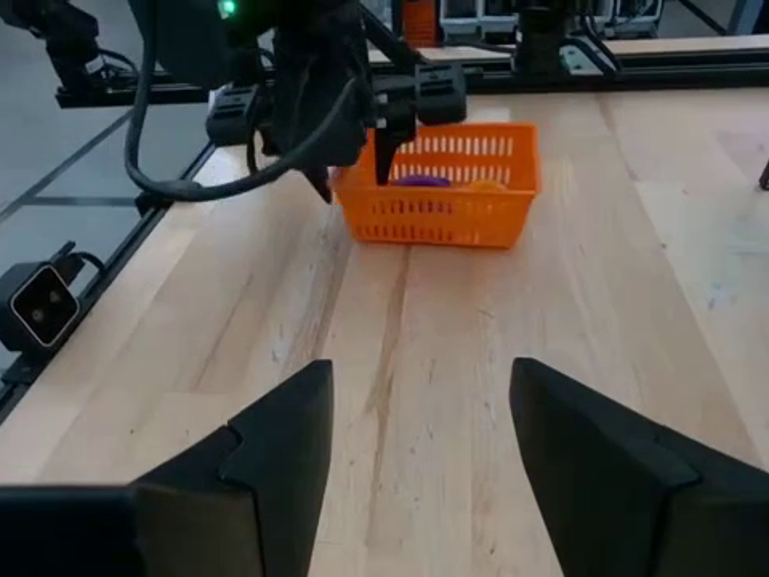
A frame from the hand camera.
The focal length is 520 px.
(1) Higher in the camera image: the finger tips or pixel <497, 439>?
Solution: The finger tips are higher in the camera image.
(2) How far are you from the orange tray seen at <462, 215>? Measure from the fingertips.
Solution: About 11.0 in from the orange tray seen at <462, 215>.
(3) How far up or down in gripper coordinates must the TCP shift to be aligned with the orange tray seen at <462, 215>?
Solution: The up/down move of the end effector in its own frame that lines it up with the orange tray seen at <462, 215> is 0.9 in down.
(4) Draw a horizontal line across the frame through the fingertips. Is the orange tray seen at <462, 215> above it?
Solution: Yes.
